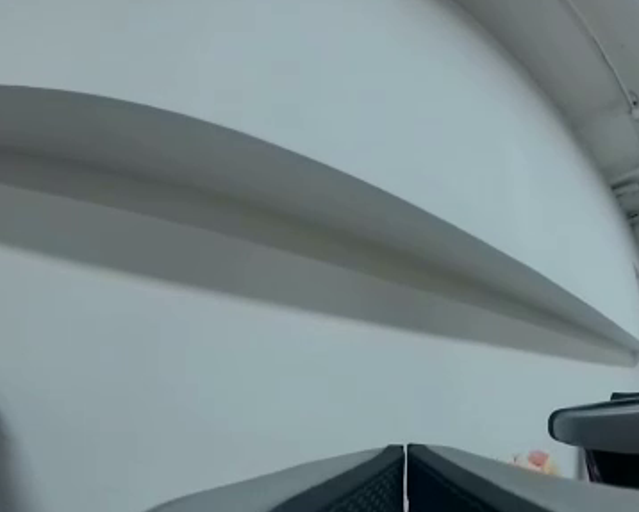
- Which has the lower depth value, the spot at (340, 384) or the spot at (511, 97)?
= spot at (340, 384)
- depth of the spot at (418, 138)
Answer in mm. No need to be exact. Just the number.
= 486
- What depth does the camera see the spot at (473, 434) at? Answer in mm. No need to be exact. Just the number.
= 460
